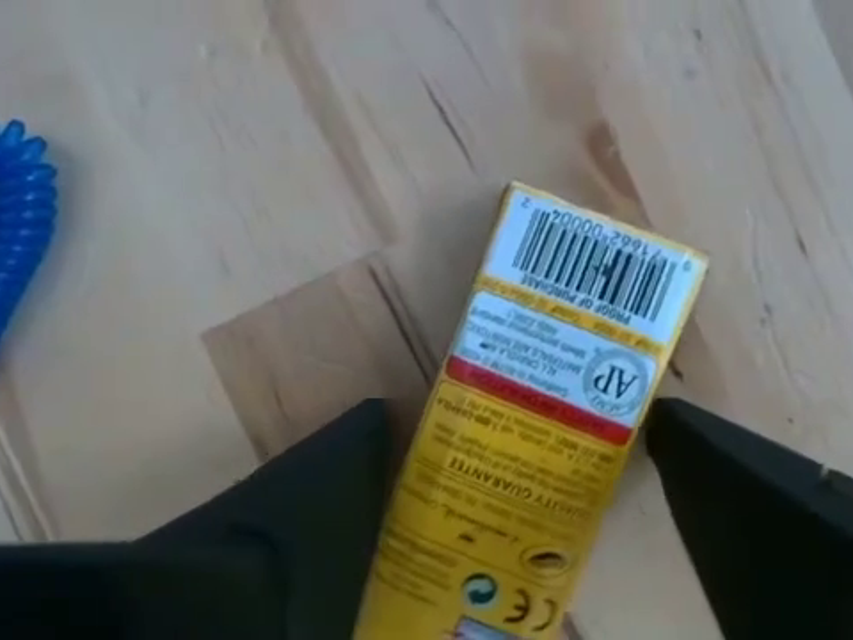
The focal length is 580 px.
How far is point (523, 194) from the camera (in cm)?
8.2
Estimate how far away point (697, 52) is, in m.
0.092
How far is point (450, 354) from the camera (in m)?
0.084
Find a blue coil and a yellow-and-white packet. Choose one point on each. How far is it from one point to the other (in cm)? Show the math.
Blue coil: pixel (11, 242), depth ~ 9.2 cm
Yellow-and-white packet: pixel (566, 381), depth ~ 8.3 cm
Difference in the image plane ~ 9.0 cm
Depth difference = 9.2 - 8.3 = 0.9 cm
Straight-line distance = sqrt(difference in the image plane**2 + depth difference**2) = sqrt(9.0**2 + 0.9**2) = 9.0 cm
